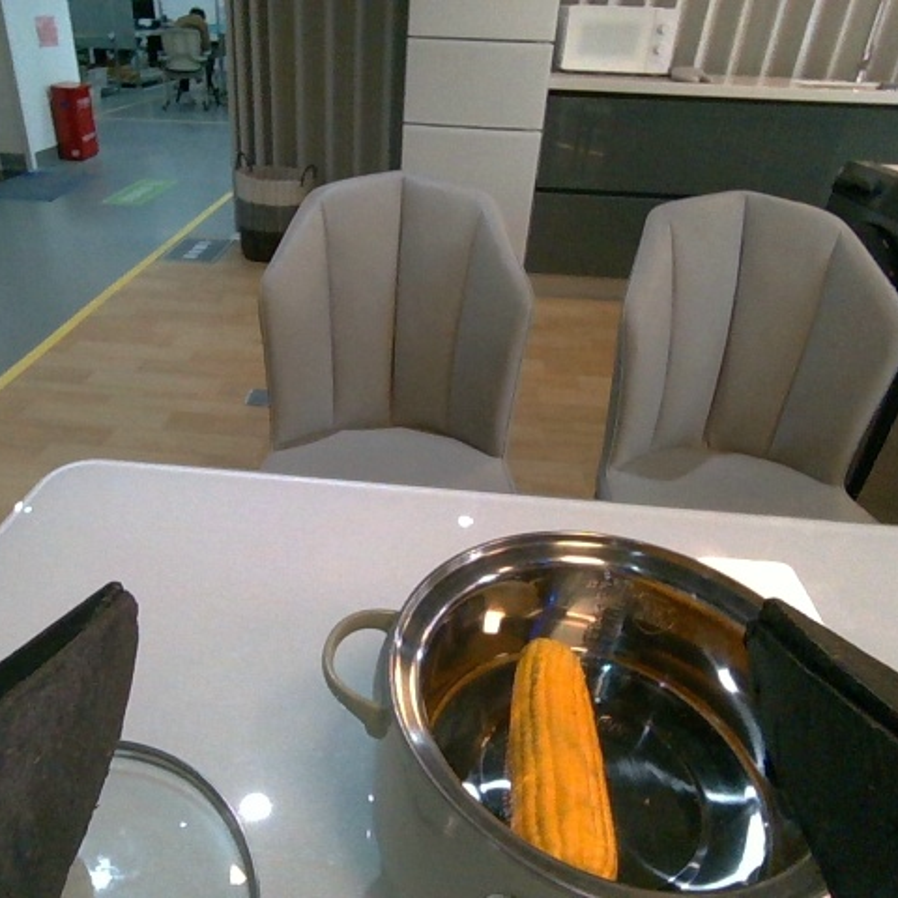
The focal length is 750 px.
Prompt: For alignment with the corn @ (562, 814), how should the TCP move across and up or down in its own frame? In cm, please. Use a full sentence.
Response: To line the gripper up with the corn @ (562, 814) in its own frame, it should move 8.0 cm right and 24.6 cm down.

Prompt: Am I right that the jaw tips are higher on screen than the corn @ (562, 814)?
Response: Yes.

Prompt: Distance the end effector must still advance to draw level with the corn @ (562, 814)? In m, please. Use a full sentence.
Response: Counting only the direction the gripper points, the corn @ (562, 814) is ahead of the jaw tips by 0.139 m.

